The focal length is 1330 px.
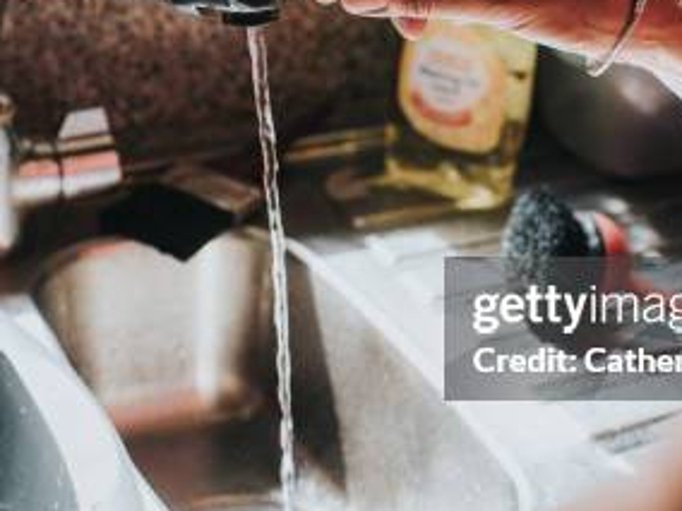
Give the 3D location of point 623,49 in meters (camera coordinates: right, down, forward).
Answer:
(0.18, -0.13, 0.86)

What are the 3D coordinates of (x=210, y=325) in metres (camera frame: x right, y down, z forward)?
(-0.10, 0.05, 1.06)

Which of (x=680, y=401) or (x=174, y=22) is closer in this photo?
(x=680, y=401)

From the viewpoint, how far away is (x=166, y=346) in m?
1.06

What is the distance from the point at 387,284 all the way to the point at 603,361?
17 cm

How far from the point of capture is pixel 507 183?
44.0 inches

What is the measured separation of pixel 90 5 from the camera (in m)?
1.01

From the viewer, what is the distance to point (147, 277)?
102 cm

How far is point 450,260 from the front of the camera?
1016 millimetres

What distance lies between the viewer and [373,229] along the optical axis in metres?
1.05

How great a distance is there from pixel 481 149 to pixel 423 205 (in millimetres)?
67

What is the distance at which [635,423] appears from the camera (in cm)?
86

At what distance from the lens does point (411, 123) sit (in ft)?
3.64

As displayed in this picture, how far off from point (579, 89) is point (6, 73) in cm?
47

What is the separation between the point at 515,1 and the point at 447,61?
259 mm

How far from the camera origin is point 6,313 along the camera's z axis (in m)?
0.90

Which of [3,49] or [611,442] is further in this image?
[3,49]

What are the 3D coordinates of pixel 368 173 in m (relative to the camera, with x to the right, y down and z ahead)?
(0.02, -0.07, 1.13)

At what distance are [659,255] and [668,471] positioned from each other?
70cm

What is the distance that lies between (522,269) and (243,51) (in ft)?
1.04
